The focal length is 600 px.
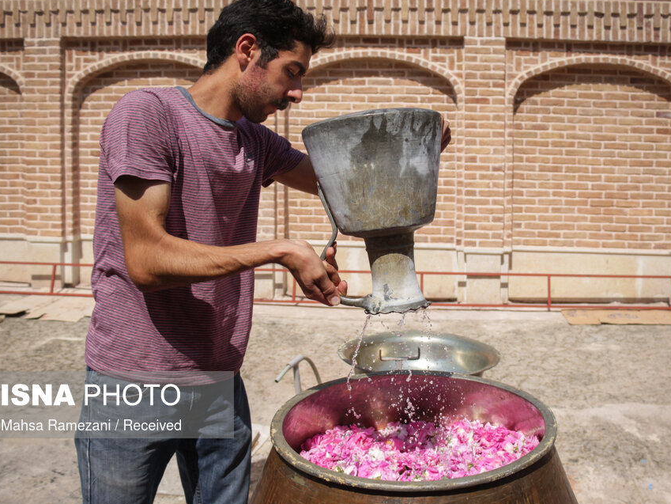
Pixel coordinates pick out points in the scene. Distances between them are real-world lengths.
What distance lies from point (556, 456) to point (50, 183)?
822 centimetres

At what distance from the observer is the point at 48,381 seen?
531 centimetres

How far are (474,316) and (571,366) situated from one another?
1794 mm

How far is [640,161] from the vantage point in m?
7.92

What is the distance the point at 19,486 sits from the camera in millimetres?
3549

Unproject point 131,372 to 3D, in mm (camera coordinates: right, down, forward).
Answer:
(-611, 361, 1823)

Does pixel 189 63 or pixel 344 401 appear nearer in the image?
pixel 344 401

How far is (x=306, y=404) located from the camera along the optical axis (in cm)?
217

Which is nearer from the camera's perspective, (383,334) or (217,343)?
(217,343)

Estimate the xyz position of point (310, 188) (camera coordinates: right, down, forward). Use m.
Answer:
(-0.10, -0.25, 2.37)

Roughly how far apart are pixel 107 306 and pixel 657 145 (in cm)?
799

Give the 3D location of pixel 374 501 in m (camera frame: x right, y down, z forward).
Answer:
(0.10, 0.64, 1.54)

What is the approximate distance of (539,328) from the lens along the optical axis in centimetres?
676

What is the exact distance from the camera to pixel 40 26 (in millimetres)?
8327

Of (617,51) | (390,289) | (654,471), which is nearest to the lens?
(390,289)

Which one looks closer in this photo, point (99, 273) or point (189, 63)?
point (99, 273)

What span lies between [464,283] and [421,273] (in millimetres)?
735

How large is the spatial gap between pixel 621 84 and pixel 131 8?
21.6 feet

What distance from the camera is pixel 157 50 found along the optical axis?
323 inches

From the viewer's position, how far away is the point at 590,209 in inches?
314

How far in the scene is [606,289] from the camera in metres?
7.94

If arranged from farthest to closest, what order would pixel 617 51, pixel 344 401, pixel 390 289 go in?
pixel 617 51 → pixel 344 401 → pixel 390 289

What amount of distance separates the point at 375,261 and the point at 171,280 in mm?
597
